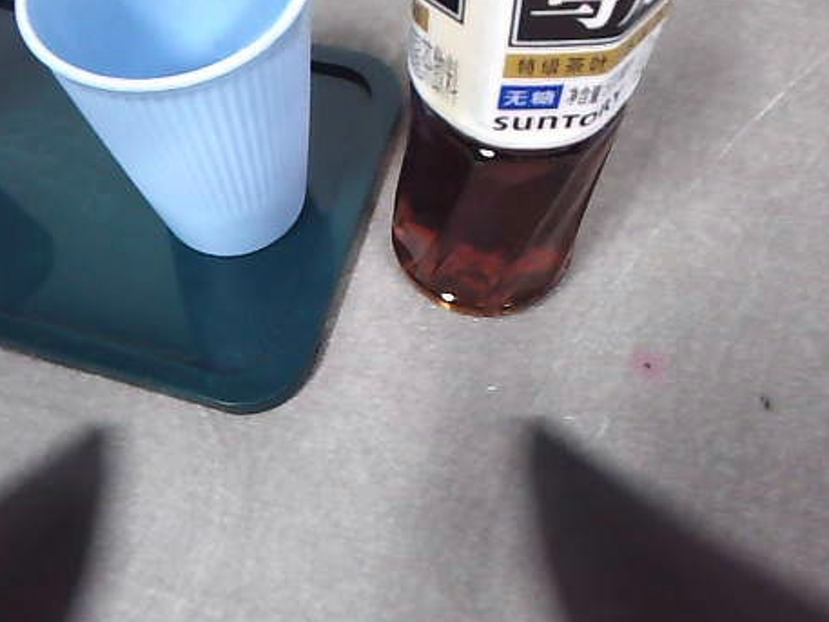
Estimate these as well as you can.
[INFO] the tea bottle near column 546, row 73 approach depth from the fingertips: 3.2 inches
[INFO] the tea bottle near column 546, row 73 lateral position vs fingertips: 2.0 inches right
[INFO] vertical fingertip jog to the tea bottle near column 546, row 73 in wrist frame: 1.7 inches up
